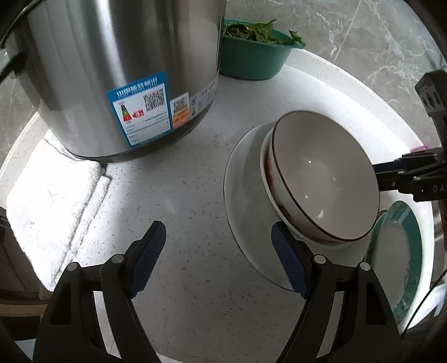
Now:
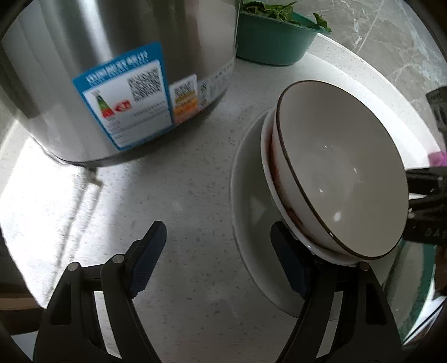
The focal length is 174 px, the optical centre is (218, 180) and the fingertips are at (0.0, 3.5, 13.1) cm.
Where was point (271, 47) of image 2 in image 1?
[251, 65]
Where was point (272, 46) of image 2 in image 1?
[252, 64]
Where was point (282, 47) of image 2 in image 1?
[261, 63]
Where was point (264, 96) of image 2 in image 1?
[244, 106]
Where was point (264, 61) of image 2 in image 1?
[245, 76]
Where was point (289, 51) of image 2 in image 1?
[267, 67]
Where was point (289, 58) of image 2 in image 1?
[267, 73]
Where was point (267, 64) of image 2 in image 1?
[247, 79]
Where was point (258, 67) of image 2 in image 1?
[240, 81]
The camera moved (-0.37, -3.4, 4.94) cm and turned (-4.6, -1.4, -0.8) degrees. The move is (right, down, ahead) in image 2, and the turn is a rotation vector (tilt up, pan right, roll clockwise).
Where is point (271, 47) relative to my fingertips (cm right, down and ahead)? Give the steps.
In image 1: (251, 65)
Lens distortion: too large to triangulate
Estimated depth ≈ 14.3 cm
Right of the camera ≈ 5.8 cm
Down from the camera ≈ -14.7 cm
From the fingertips = (right, down, depth) - fingertips = (5.8, -14.7, 14.3) - (0.0, 3.5, 13.1) = (5.8, -18.2, 1.2) cm
Would the fingertips close on that exact spot? no
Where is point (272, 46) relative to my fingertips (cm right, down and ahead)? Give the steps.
In image 1: (252, 64)
Lens distortion: too large to triangulate
Estimated depth ≈ 14.2 cm
Right of the camera ≈ 6.0 cm
Down from the camera ≈ -14.8 cm
From the fingertips = (right, down, depth) - fingertips = (6.0, -14.8, 14.2) - (0.0, 3.5, 13.1) = (6.0, -18.3, 1.1) cm
Would the fingertips close on that exact spot? no
